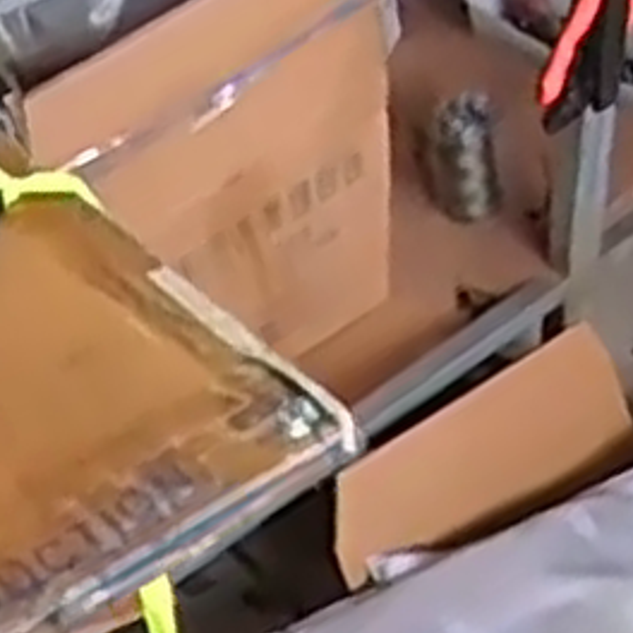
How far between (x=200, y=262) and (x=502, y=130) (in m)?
0.464

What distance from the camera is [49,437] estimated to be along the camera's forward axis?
51.9 cm

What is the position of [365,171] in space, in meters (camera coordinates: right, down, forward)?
(0.042, -0.125, 1.387)

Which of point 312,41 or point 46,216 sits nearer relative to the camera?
point 46,216

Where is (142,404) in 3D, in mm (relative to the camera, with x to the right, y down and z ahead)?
(-57, 29, 531)

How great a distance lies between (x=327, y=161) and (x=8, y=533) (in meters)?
0.880

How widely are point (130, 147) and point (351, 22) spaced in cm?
21.5

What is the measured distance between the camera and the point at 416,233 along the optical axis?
5.137 feet

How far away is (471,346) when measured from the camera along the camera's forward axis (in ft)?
5.051

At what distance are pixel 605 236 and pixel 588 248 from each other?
0.029m

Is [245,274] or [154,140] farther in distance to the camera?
[245,274]

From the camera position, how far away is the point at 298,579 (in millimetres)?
1408

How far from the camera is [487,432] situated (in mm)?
1465

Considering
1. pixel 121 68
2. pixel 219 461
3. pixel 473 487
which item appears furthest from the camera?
pixel 473 487

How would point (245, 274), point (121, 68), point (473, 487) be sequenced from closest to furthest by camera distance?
point (121, 68)
point (245, 274)
point (473, 487)

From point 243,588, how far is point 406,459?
0.596 feet

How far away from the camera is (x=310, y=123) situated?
1287 mm

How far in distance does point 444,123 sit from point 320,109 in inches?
11.08

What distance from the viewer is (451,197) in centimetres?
157.4

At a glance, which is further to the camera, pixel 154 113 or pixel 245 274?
pixel 245 274

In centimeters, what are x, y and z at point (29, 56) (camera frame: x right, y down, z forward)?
(-20.6, -18.7, 116.0)

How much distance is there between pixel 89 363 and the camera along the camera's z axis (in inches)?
21.59

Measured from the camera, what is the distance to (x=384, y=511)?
141.4 centimetres
